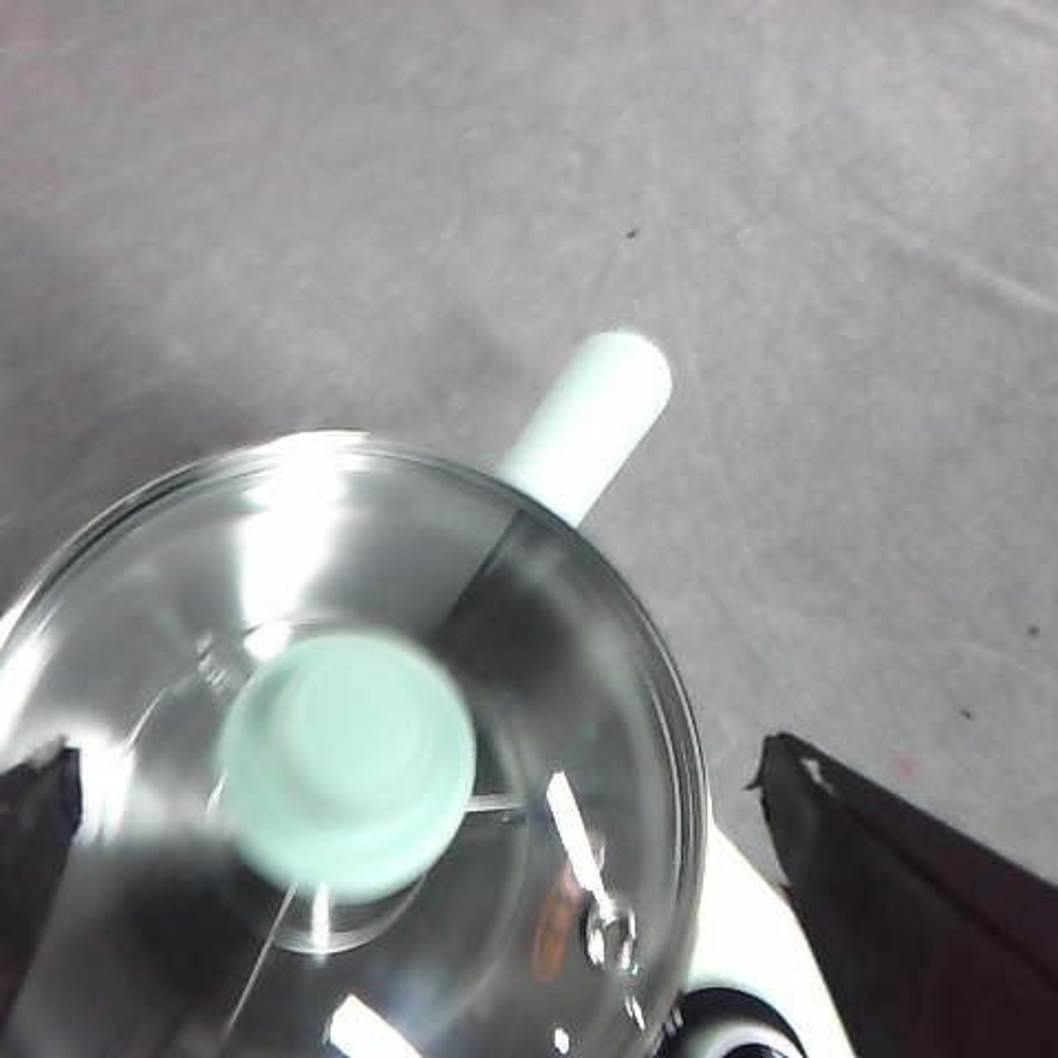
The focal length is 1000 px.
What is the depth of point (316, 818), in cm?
17.8
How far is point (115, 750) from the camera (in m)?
0.226
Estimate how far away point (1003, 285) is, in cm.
48.4
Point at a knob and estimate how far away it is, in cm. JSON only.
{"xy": [344, 761], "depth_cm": 17.0}
